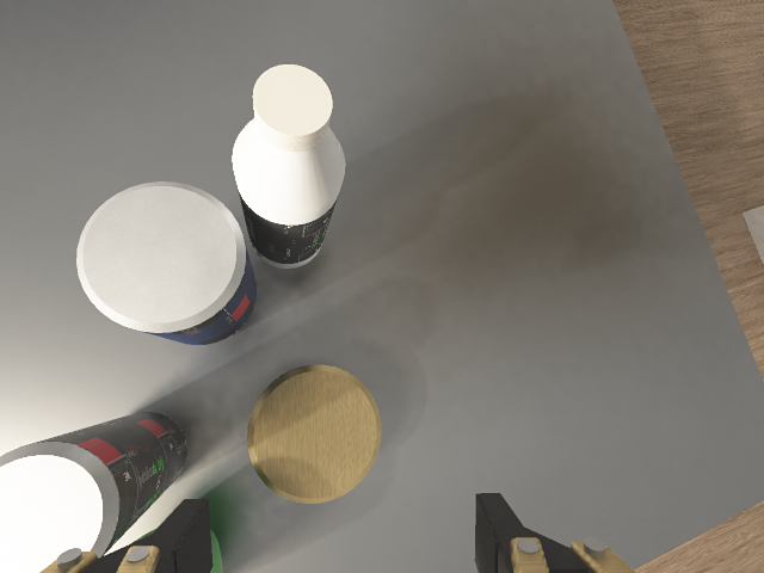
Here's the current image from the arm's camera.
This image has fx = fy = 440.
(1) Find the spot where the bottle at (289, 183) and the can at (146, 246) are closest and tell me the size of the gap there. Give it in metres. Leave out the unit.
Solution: 0.009
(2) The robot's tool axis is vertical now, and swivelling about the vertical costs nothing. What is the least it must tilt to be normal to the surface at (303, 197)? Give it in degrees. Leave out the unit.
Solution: 67
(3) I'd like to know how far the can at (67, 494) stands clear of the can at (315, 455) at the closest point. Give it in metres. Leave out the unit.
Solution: 0.040
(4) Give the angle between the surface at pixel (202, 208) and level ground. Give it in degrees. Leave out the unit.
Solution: 0
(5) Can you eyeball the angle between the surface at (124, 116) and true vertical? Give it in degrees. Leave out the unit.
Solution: 90
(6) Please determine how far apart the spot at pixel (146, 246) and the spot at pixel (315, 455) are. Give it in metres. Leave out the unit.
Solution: 0.158
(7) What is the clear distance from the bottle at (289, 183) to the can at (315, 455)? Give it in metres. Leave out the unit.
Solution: 0.073
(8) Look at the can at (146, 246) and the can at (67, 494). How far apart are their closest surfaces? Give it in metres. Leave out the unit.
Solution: 0.047
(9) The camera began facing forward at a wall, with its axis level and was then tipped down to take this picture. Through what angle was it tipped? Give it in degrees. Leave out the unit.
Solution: 73
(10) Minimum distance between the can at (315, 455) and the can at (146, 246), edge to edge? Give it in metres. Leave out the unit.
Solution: 0.043
